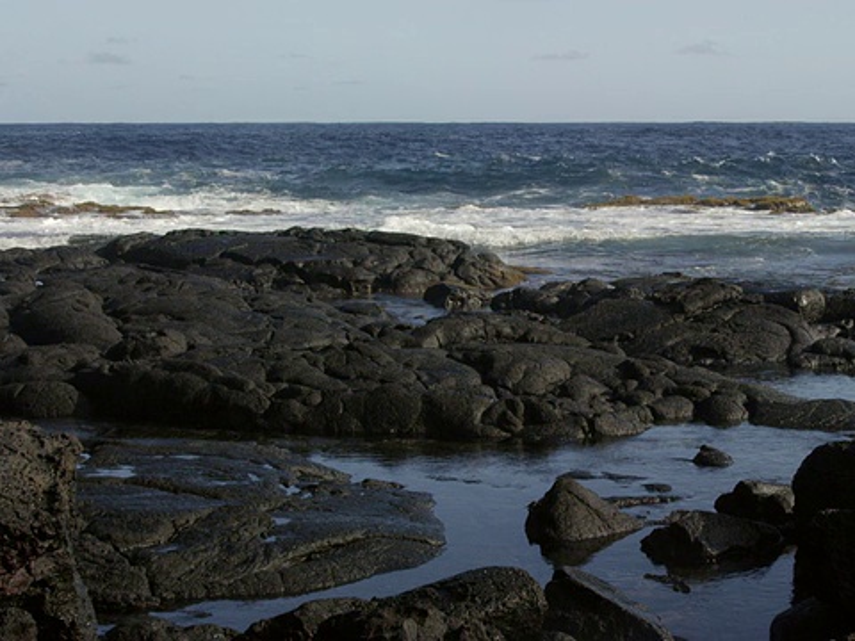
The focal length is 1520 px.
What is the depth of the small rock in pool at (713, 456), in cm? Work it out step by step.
Edge pixels: (695, 453), (732, 464)
Real size ≈ 33.5 cm
Apparent size = √((732 - 695)² + (464 - 453)²) = 39 px
Depth = focal length · real size / apparent size = 1520 · 33.5 / 39 = 1305.6 cm
